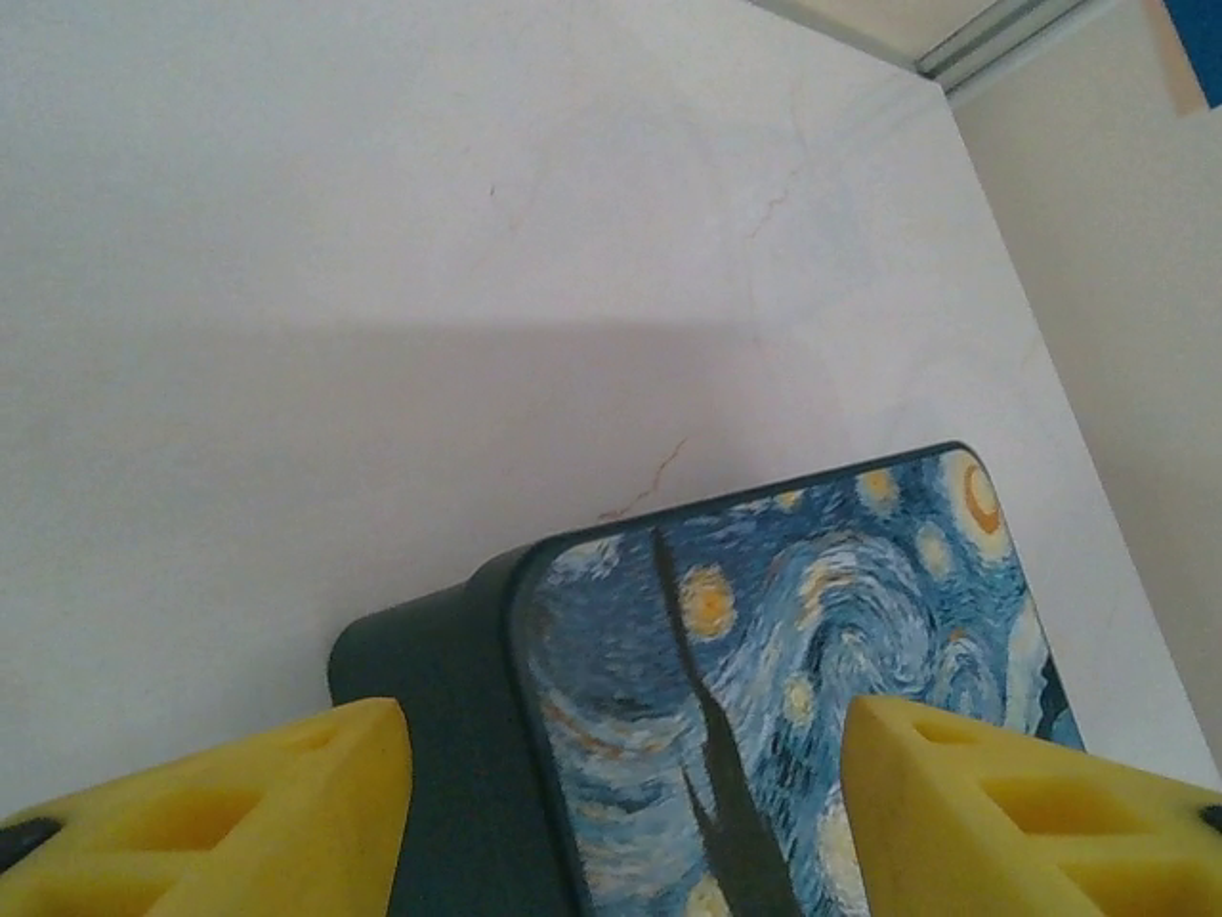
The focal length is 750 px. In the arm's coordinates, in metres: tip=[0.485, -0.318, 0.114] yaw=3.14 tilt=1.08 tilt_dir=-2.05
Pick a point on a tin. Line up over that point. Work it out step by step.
Tin: pixel (802, 650)
Spot straight below the gripper: (564, 744)
Gap right in the picture ≈ 0.053 m
Gap up in the picture ≈ 0.018 m
Picture right, in the arm's axes = (cos(yaw), sin(yaw)) = (cos(3.14), sin(3.14)) = (-1.000, 0.002)
Picture up, in the arm's axes = (-sin(yaw), cos(yaw)) = (-0.002, -1.000)
Move = gap right · picture right + gap up · picture up = 0.053 · (-1.000, 0.002) + 0.018 · (-0.002, -1.000) = (-0.053, -0.018) m
Target = tip + move = (0.485, -0.318) + (-0.053, -0.018) = (0.432, -0.336) m
Distance to move = √((-0.053)² + (-0.018)²) = 0.056 m
Lined up before moving (within 0.02 m)? 0.056 ≥ 0.02, so no
